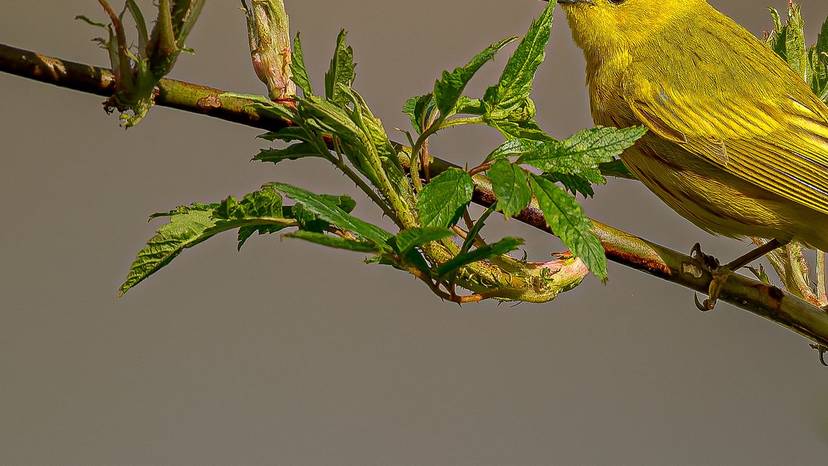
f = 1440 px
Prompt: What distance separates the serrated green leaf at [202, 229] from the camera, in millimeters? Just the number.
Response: 300

